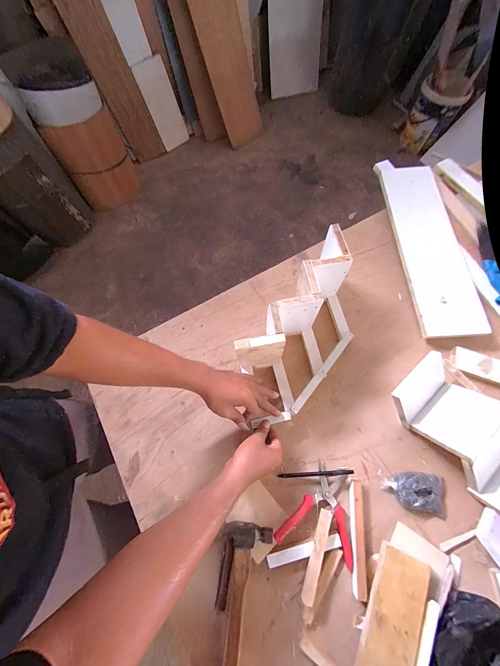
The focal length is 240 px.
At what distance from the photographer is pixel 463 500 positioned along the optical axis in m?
0.493

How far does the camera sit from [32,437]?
433mm

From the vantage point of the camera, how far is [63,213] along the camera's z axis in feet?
4.556

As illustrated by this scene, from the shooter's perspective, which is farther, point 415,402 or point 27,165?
point 27,165

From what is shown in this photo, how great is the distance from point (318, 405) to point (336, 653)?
39.7cm

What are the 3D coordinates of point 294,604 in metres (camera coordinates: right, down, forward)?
(0.080, 0.485, 0.445)

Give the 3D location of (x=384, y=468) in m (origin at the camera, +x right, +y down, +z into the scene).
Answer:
(0.285, 0.285, 0.516)

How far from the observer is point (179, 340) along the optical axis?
0.613 m

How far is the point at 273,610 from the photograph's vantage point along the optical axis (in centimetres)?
45.1

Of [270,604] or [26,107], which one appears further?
[26,107]

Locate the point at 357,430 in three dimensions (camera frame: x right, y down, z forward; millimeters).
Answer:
(239, 215, 545)

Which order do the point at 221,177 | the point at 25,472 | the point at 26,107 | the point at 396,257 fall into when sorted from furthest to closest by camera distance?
1. the point at 221,177
2. the point at 26,107
3. the point at 396,257
4. the point at 25,472

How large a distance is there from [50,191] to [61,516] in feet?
5.063

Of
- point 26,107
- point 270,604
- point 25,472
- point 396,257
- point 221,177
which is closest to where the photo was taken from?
point 25,472

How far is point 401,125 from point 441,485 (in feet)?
6.865

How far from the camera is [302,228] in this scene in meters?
1.522

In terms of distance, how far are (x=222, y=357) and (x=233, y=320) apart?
0.318ft

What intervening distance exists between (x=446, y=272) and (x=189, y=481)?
2.603 ft

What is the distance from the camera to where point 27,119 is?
1.142m

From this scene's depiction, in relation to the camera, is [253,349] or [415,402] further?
[415,402]

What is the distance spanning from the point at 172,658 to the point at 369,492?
1314 mm

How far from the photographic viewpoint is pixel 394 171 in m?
0.709

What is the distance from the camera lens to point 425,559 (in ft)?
1.472
